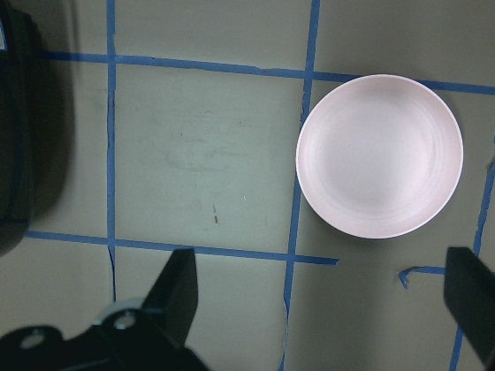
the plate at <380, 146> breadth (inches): 8
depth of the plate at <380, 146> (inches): 20
